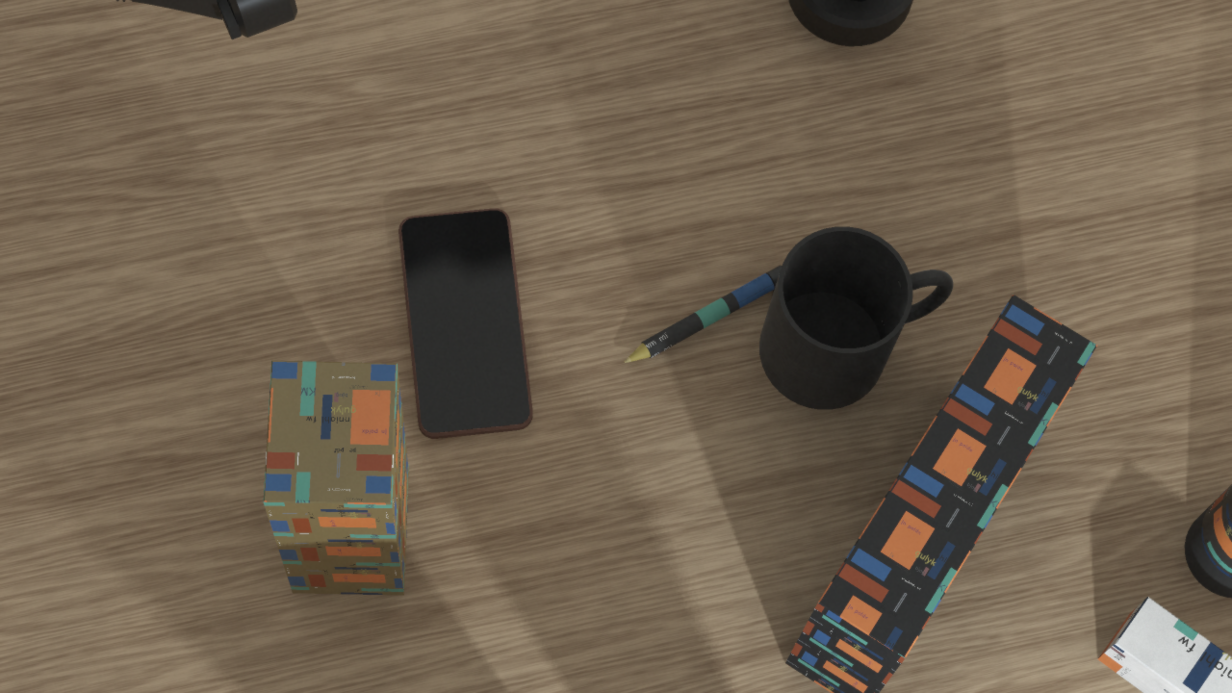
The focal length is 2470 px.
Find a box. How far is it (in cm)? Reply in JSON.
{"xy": [940, 501], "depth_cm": 140.0}
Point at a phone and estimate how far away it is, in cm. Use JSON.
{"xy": [465, 323], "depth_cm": 158.6}
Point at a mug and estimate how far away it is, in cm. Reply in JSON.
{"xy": [841, 311], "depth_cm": 160.5}
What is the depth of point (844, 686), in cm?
149.5
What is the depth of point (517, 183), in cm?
162.9
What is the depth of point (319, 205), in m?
1.617
